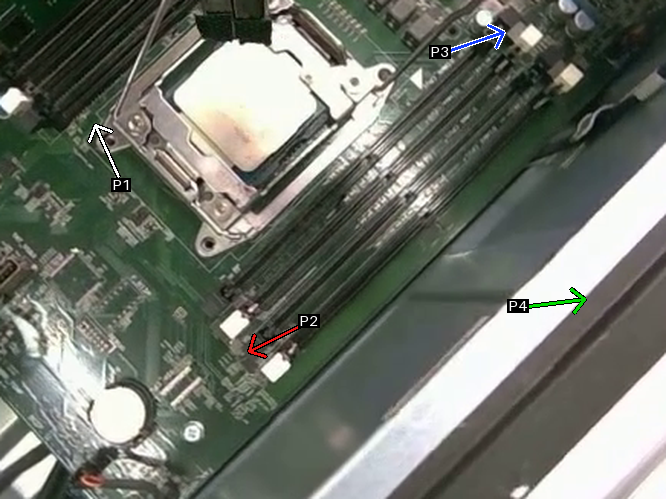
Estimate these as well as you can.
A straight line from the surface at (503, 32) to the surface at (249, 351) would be 150 mm long.
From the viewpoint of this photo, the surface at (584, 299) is 83 mm away.
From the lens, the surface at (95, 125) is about 229 mm away.
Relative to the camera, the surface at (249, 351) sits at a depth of 210 mm.
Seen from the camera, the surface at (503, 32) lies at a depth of 231 mm.
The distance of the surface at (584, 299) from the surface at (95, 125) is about 201 mm.
